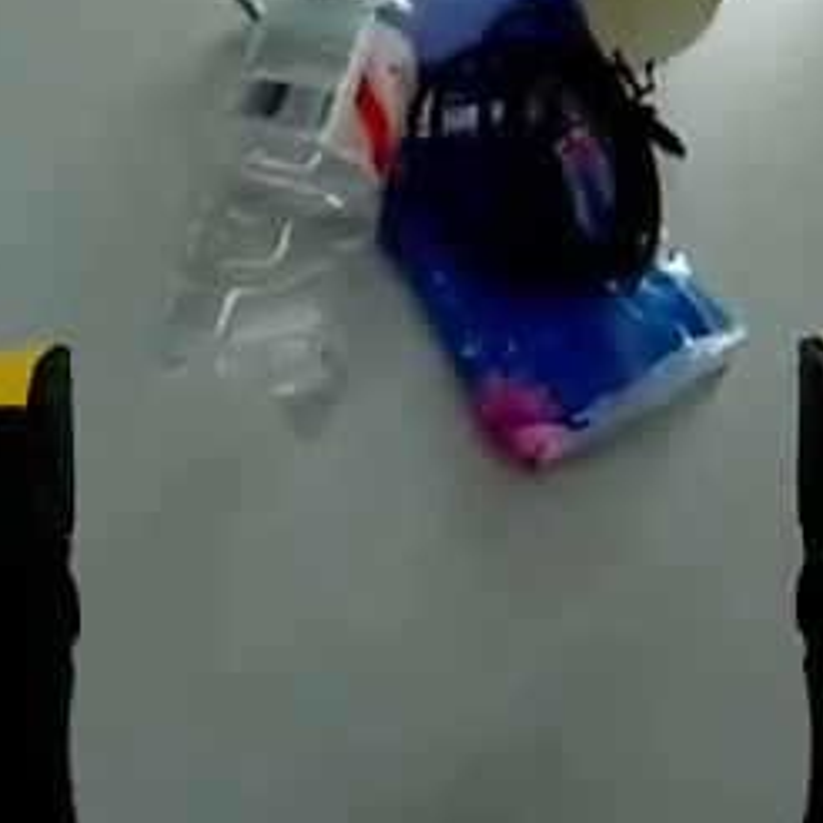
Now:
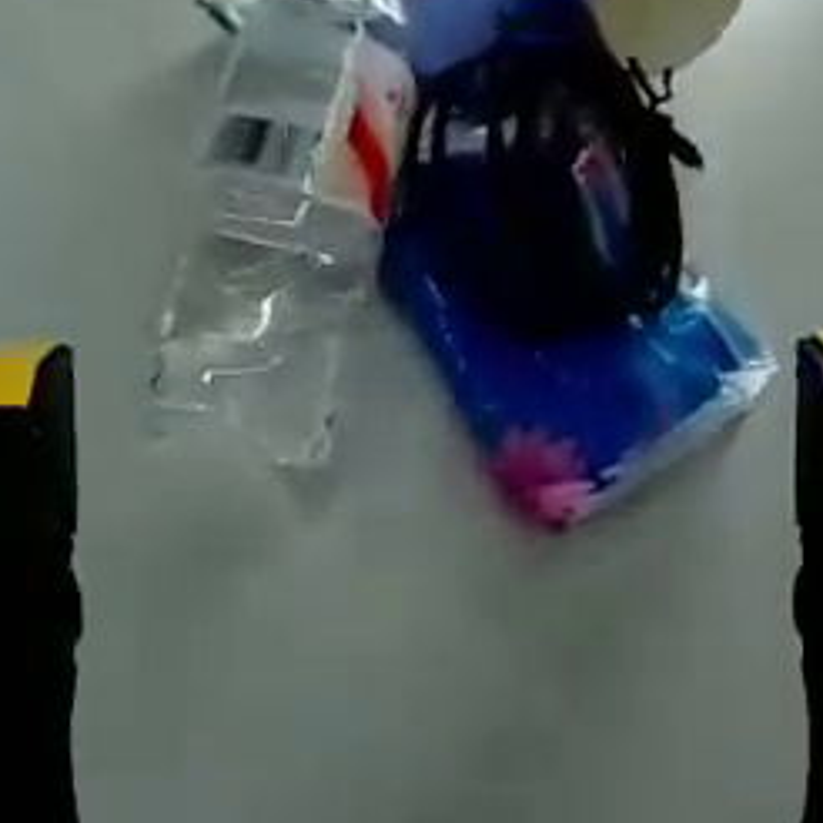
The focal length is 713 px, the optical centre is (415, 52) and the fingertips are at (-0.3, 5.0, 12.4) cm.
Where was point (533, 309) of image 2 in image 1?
[517, 270]
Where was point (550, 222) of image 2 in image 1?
[536, 196]
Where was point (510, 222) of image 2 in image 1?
[497, 193]
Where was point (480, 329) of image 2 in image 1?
[468, 284]
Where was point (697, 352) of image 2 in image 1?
[667, 314]
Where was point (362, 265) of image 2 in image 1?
[364, 220]
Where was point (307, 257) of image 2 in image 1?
[318, 198]
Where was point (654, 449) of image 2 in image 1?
[623, 399]
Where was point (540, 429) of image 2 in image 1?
[519, 374]
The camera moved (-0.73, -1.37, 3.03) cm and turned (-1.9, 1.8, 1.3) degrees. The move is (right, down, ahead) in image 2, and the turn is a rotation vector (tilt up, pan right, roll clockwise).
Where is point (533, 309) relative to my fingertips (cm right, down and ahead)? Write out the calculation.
Same point in image 1: (517, 270)
Lens distortion: too large to triangulate
Depth ≈ 20.4 cm
Right of the camera ≈ 3.6 cm
Down from the camera ≈ 7.8 cm
Offset = (right, down, depth) - fingertips = (3.6, 7.8, 20.4) - (-0.3, 5.0, 12.4) = (3.9, 2.8, 8.0) cm
Between the fingers? no
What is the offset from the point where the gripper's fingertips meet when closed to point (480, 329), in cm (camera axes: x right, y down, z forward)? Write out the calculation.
Same point in image 1: (468, 284)
Lens distortion: too large to triangulate
Depth ≈ 19.9 cm
Right of the camera ≈ 1.9 cm
Down from the camera ≈ 8.2 cm
Offset = (right, down, depth) - fingertips = (1.9, 8.2, 19.9) - (-0.3, 5.0, 12.4) = (2.2, 3.2, 7.5) cm
Between the fingers? no
